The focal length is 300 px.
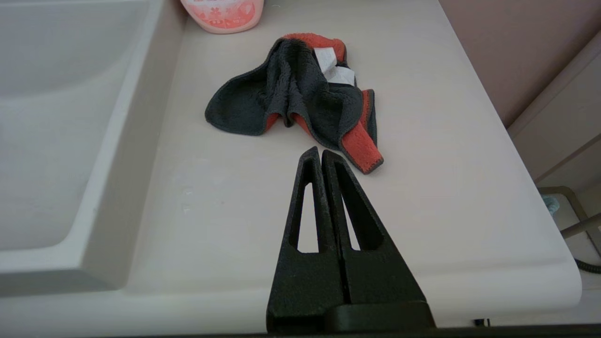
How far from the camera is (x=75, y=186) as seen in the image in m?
0.348

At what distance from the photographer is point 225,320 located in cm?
23.7

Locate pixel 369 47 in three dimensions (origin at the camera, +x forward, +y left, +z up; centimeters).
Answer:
(38.4, -8.7, 15.7)

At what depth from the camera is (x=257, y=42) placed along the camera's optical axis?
39.2 centimetres

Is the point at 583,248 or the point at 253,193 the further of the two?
the point at 583,248

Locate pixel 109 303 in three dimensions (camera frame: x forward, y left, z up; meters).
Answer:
(0.243, 0.157, -0.108)

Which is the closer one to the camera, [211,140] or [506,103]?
[211,140]

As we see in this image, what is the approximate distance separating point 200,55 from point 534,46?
58.6 centimetres

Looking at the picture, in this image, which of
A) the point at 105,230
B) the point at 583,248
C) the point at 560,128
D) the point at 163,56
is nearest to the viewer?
the point at 105,230

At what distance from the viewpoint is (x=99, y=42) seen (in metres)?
0.395

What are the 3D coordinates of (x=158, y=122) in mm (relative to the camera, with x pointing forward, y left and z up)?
(321, 153, 51)

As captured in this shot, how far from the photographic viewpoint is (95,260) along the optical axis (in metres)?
0.223

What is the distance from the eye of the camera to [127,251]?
0.845 feet

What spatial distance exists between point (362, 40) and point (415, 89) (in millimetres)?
101

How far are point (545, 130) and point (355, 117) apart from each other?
0.573 m

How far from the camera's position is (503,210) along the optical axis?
27.2 cm

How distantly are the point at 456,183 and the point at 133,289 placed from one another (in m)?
0.302

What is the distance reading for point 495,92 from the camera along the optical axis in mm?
638

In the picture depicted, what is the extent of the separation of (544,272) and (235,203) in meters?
0.269

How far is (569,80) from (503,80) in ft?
0.341

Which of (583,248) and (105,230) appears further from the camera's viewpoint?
(583,248)

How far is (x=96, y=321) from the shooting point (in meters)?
0.240

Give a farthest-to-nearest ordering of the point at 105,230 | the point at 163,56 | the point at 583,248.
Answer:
the point at 583,248
the point at 163,56
the point at 105,230
